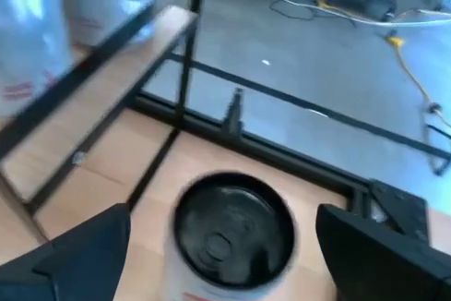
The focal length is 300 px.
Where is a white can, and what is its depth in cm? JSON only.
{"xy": [232, 230], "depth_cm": 12.6}
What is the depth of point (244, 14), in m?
2.258
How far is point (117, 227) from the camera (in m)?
0.086
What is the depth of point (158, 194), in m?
0.305
